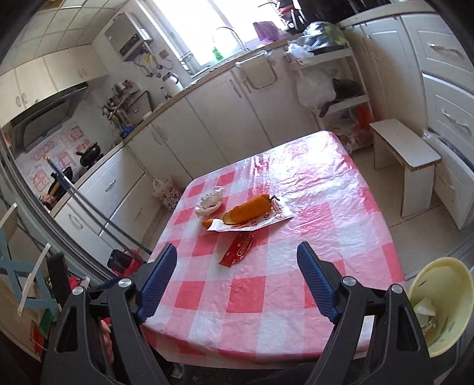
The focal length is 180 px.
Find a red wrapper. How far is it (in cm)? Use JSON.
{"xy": [238, 247], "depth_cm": 30.9}
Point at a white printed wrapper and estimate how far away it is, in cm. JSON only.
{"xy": [267, 221], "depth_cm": 32.1}
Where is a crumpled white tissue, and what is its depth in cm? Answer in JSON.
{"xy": [211, 201], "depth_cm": 41.5}
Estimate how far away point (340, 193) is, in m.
0.276
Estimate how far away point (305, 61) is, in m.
0.622
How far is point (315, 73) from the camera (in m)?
0.698
